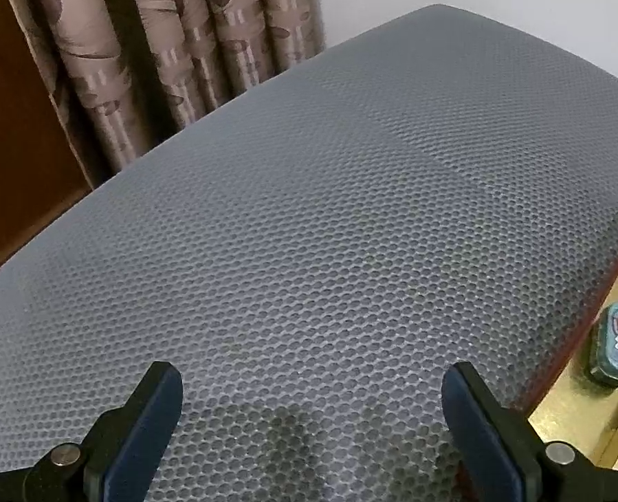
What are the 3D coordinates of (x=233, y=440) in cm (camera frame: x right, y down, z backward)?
(-3.6, 9.0, -18.5)

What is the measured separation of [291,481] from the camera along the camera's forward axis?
171mm

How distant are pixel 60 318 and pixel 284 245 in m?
0.153

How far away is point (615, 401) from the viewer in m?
0.167

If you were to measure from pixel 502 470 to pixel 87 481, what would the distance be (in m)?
0.080

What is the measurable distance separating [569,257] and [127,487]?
254 mm

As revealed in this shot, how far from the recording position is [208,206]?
27.8 centimetres

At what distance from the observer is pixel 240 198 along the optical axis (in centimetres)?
28.0

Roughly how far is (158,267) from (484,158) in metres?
0.234

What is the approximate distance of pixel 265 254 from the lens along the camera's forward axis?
0.818 feet

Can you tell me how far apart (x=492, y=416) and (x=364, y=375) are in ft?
0.394

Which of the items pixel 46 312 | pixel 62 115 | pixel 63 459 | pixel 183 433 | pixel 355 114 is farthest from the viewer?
pixel 62 115

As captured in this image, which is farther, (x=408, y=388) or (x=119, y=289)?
(x=119, y=289)

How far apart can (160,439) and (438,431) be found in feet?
0.440

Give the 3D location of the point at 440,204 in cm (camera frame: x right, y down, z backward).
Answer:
(8.3, -3.0, -25.9)

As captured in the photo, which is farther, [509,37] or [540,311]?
[509,37]

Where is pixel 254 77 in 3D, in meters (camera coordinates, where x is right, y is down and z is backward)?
(-0.095, -0.298, -0.682)

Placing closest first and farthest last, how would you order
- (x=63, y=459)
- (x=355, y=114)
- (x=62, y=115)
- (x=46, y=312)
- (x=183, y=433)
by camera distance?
(x=63, y=459), (x=183, y=433), (x=46, y=312), (x=355, y=114), (x=62, y=115)

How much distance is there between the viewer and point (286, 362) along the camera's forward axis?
0.679 feet

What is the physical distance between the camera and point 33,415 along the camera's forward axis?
195mm

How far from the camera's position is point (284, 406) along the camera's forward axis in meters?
0.193

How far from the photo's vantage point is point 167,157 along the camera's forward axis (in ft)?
1.038

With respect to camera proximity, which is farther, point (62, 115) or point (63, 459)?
point (62, 115)
